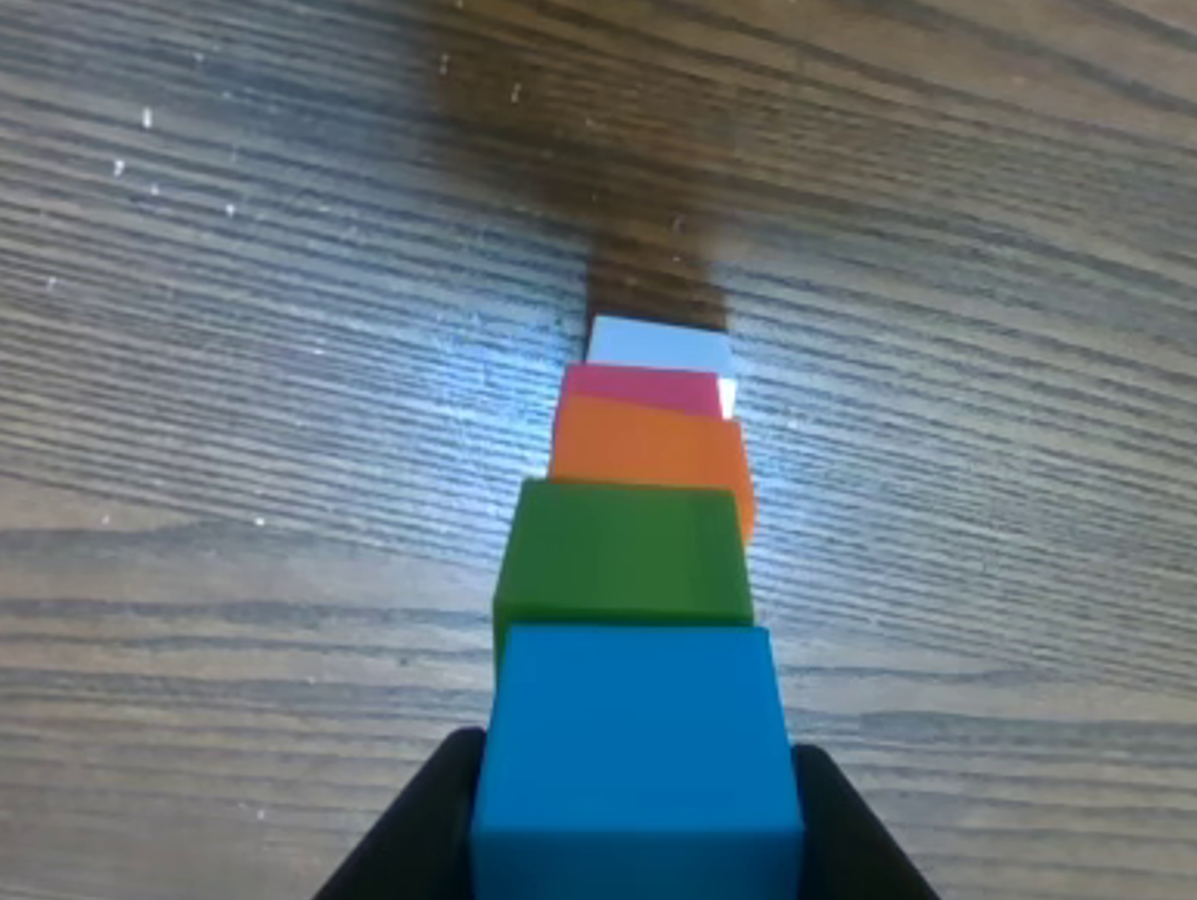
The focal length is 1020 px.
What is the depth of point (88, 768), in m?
0.242
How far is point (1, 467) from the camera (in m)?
0.207
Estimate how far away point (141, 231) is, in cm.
18.6
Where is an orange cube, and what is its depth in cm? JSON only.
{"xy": [624, 442], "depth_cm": 13.1}
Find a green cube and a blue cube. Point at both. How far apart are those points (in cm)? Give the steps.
Green cube: pixel (624, 553), depth ≈ 10.7 cm
Blue cube: pixel (640, 808), depth ≈ 7.8 cm
Difference across the image ≈ 1.8 cm
Depth difference = 10.7 − 7.8 = 2.9 cm
Total distance = √(difference across the image² + depth difference²) = √(1.8² + 2.9²) = 3.4 cm
